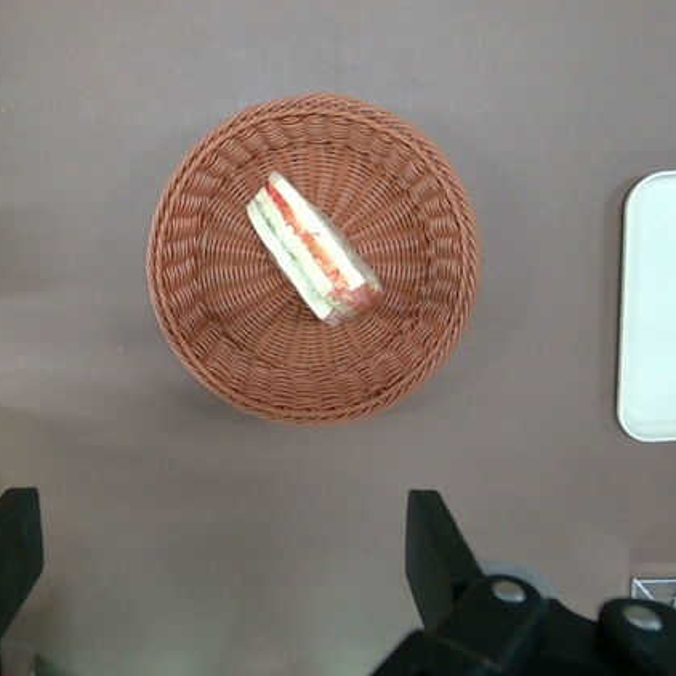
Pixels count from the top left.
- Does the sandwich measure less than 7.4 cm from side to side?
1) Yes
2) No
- 1)
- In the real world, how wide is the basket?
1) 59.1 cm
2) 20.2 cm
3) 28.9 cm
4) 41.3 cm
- 3)
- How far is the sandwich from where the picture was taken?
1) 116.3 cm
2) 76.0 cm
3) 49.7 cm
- 3)
